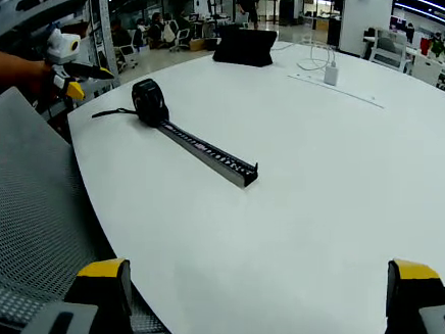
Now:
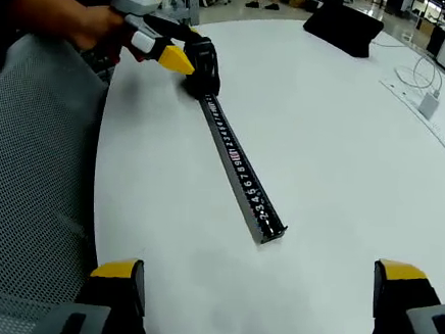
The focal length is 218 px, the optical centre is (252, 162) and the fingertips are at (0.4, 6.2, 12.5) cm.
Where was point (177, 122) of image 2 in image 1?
[144, 146]
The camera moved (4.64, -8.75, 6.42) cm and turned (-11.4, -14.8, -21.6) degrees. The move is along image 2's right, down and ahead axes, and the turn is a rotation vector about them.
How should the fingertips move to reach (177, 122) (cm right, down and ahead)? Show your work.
Match in image 1: (144, 146)
Lens distortion: too large to triangulate
Depth ≈ 28.9 cm
Right of the camera ≈ -10.6 cm
Down from the camera ≈ -5.7 cm
Offset = (right, down, depth) - fingertips = (-10.6, -5.7, 28.9) - (0.4, 6.2, 12.5) = (-11.0, -11.9, 16.4) cm
Between the fingers? no
